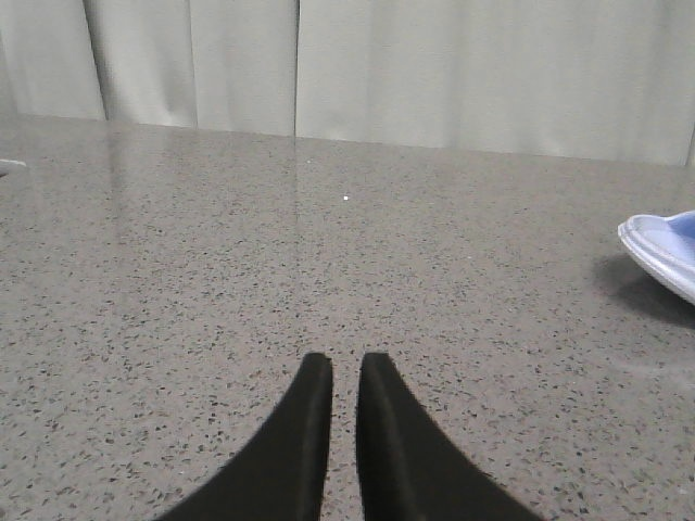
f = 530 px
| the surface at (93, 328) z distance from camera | 10.7 in. |
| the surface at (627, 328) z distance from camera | 11.5 in. |
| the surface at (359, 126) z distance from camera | 24.0 in. |
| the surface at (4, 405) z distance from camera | 8.7 in. |
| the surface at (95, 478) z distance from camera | 7.5 in. |
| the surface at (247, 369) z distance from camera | 9.7 in. |
